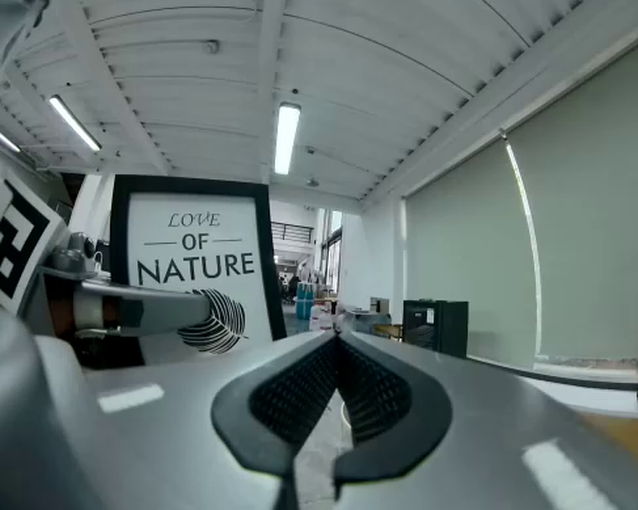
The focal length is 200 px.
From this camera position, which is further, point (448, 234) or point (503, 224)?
point (448, 234)

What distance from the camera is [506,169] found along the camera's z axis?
1.199m

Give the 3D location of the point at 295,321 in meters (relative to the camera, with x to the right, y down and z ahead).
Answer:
(-0.521, 1.450, 4.262)

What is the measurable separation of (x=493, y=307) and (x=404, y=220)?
1733 mm

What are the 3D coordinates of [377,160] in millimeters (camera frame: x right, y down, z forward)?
(796, -1293, 2456)

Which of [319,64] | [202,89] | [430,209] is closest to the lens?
[319,64]

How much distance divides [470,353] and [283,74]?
3072 millimetres

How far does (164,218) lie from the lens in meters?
0.166

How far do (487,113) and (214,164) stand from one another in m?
3.737

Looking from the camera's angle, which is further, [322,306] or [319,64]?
[322,306]

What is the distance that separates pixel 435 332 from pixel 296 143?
2489 millimetres

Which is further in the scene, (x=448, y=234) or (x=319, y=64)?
(x=448, y=234)

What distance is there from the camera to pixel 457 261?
1.766m

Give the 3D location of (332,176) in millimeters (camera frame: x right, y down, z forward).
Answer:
(195, -1249, 2995)

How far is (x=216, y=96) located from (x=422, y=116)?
7.101ft

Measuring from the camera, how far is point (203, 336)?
181mm

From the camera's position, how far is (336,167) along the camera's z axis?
2.740 meters

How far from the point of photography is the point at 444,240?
196.1cm

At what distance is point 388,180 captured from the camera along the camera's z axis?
2.752 meters

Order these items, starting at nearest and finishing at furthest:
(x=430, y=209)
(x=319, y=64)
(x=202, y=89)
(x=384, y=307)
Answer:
(x=319, y=64)
(x=202, y=89)
(x=430, y=209)
(x=384, y=307)

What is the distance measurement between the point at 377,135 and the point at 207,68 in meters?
1.909

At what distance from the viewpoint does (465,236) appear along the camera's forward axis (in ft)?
5.494

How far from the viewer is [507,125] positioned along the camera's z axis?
105.5 cm
